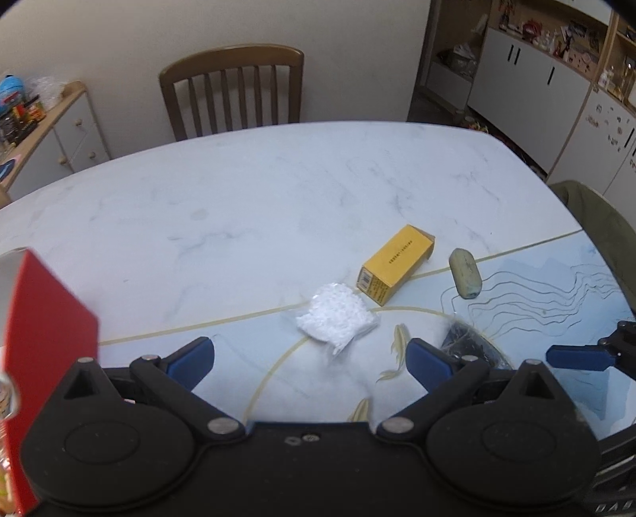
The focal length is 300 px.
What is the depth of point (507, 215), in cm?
32.7
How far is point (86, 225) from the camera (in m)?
0.29
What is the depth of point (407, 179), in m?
0.35
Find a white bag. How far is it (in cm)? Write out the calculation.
Pixel: (338, 318)
Opposite edges: (316, 339), (358, 295)
Span in the image = sqrt((358 - 316)**2 + (339 - 295)**2) = 61 px
Physical span ~ 4.6 cm
Distance = focal length * physical span / span in the image = 300 * 4.6 / 61 = 22.6 cm
